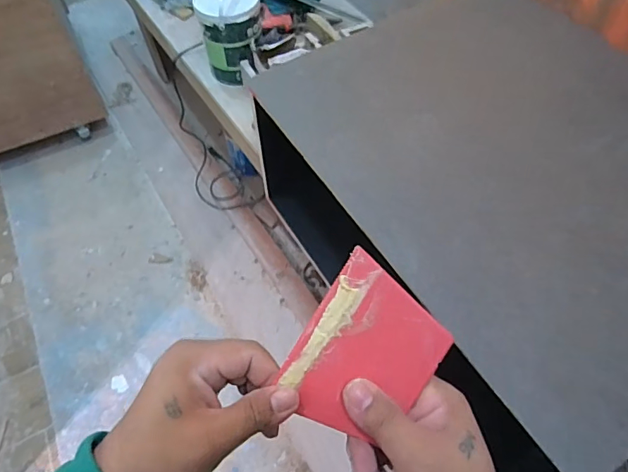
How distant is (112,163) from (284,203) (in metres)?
1.08

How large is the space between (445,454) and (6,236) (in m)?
1.77

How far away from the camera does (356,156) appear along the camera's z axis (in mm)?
711

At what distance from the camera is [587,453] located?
0.48 m

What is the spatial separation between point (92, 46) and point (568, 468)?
2.33m

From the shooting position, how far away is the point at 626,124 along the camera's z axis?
721 mm

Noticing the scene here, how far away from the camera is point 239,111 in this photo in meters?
1.23

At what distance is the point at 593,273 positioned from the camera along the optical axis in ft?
1.89

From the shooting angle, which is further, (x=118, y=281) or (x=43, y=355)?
(x=118, y=281)

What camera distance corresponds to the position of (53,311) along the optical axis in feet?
4.81

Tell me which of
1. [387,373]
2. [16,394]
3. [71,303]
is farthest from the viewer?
[71,303]

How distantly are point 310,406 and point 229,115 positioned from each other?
1.05 meters

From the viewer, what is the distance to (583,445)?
1.581 ft

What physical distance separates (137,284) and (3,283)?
17.96 inches

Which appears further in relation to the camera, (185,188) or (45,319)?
(185,188)

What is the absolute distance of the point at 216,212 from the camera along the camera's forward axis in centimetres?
162.5

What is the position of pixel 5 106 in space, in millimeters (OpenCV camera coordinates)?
(-1041, -435, 1542)

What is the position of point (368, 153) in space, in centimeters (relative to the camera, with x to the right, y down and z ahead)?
(8.5, -13.0, 71.4)

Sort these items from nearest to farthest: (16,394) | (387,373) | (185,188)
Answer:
(387,373) < (16,394) < (185,188)

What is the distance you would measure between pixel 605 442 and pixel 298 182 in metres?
0.67

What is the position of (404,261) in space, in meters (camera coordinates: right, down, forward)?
(0.121, 0.034, 0.606)

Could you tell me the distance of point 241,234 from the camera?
1.58 m

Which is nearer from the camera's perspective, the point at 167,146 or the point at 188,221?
the point at 188,221
